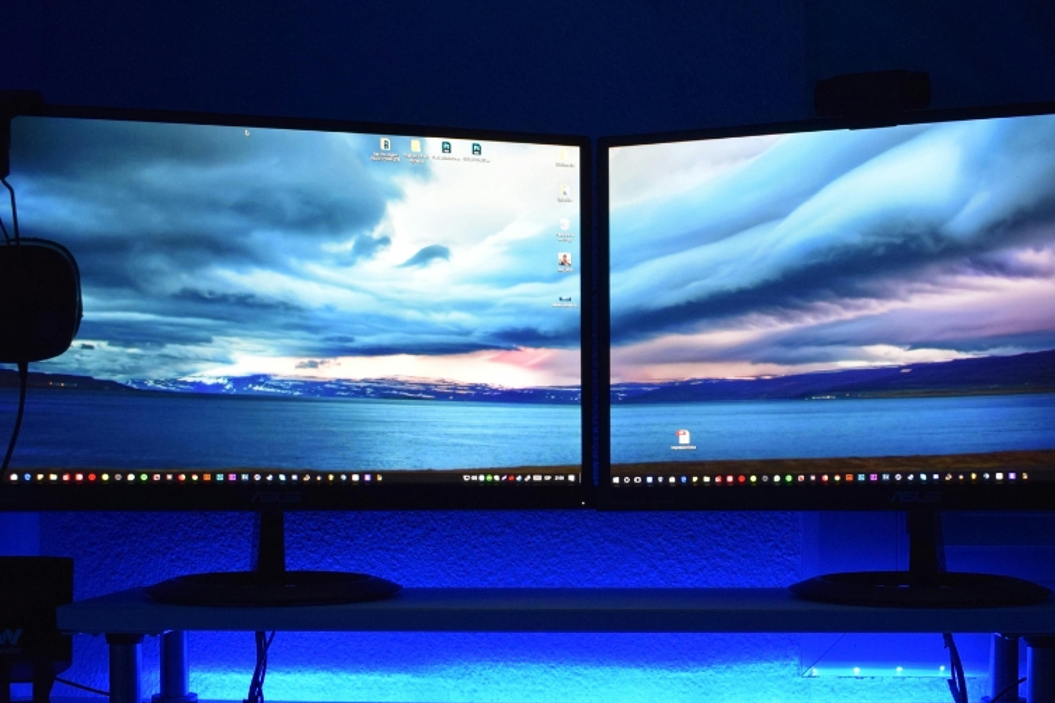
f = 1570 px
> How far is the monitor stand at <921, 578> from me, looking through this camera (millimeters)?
Roughly 1256mm.
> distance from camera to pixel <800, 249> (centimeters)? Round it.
Around 124cm.
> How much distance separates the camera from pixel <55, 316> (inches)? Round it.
It's 49in away.
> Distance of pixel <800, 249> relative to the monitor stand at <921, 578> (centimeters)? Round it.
Somewhere around 28cm.
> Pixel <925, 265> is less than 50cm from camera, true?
Nope
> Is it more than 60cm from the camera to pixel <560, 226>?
Yep
